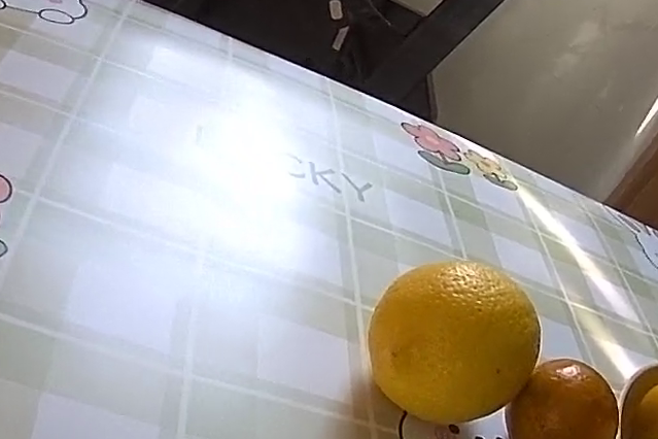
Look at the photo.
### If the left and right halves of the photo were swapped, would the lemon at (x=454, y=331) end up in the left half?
yes

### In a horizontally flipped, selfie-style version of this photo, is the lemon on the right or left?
left

